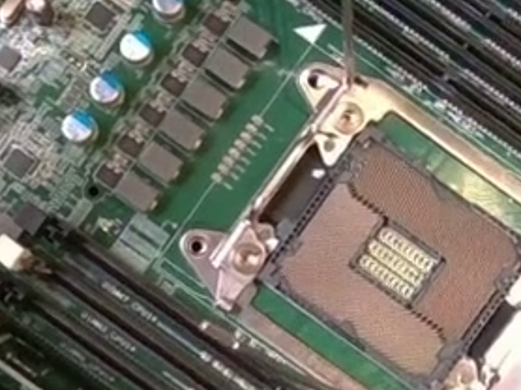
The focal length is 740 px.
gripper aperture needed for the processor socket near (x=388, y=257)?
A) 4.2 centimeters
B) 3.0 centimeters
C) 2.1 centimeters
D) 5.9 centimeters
D
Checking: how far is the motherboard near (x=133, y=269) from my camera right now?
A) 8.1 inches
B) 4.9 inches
A
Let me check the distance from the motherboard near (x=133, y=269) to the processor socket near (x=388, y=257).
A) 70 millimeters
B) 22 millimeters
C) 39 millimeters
A
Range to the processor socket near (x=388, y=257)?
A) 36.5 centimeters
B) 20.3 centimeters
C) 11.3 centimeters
B
